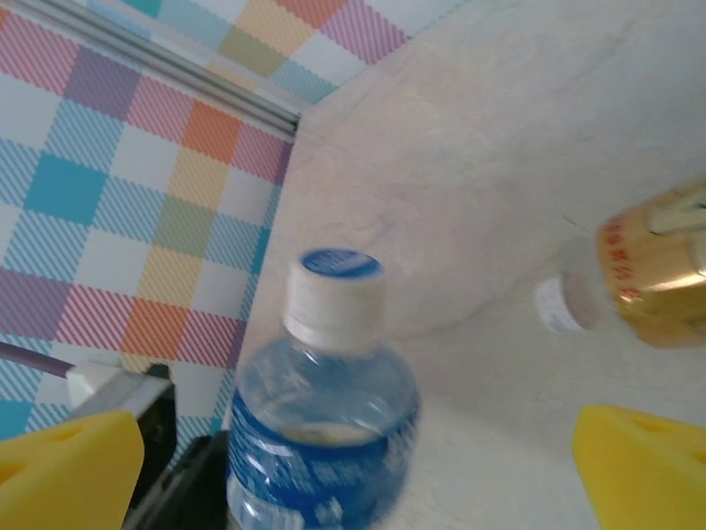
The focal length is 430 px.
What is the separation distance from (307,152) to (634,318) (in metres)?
0.565

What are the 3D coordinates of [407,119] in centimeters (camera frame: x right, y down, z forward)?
(6.5, -15.9, 46.9)

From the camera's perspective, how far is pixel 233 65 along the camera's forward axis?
688 millimetres

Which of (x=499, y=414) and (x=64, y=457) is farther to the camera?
(x=499, y=414)

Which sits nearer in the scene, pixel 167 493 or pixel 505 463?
pixel 167 493

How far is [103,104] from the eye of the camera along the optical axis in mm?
659

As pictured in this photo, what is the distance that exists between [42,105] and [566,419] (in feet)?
2.449

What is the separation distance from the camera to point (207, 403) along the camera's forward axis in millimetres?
740

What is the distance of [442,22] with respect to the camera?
0.463 metres

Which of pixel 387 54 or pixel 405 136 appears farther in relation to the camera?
pixel 387 54

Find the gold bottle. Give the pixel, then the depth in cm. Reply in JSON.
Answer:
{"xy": [654, 265], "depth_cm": 17.3}

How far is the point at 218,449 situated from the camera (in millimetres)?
220

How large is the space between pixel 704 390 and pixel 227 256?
2.237ft

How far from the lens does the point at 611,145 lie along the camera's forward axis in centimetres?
27.0

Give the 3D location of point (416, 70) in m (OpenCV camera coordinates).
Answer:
(0.076, -0.219, 0.481)

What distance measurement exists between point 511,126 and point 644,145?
109 millimetres

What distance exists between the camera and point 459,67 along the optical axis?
1.370 feet

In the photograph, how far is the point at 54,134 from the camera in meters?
0.625
